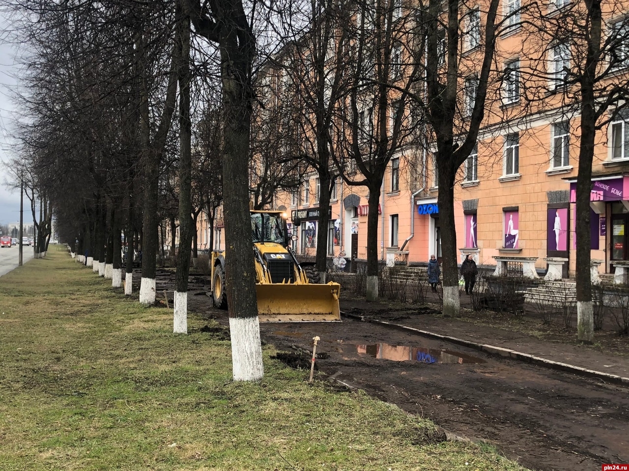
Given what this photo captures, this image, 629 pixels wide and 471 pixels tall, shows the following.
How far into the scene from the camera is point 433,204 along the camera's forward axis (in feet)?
95.3

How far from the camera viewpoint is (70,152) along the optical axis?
1384 cm

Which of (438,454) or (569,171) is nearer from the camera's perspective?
(438,454)

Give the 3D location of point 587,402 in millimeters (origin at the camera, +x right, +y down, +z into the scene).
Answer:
(3413, 2091, 6641)

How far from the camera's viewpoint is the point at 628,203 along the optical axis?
18.7 metres

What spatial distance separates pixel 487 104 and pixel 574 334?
5.78 m

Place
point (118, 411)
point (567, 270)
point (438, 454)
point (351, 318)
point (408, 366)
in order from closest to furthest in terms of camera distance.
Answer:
1. point (438, 454)
2. point (118, 411)
3. point (408, 366)
4. point (351, 318)
5. point (567, 270)

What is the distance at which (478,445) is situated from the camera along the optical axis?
4.68m

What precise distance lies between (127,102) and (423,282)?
59.3 feet

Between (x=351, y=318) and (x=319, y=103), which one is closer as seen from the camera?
(x=319, y=103)

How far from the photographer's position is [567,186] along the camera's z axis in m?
21.3

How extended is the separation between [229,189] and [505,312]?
10.1m

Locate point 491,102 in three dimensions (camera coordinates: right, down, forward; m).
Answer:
(4.05, -3.05, 12.20)

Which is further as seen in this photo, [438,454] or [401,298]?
[401,298]

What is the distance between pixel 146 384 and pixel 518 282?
499 inches

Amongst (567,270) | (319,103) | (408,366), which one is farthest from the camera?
(567,270)

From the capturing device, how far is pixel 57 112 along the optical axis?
34.3 feet

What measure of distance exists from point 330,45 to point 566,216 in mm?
11867

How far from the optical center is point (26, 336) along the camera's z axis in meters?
10.1

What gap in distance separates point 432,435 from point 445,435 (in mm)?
135

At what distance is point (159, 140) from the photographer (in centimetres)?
1359

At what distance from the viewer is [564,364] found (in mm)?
8500

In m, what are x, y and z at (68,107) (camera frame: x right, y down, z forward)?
(-5.04, -2.61, 10.88)
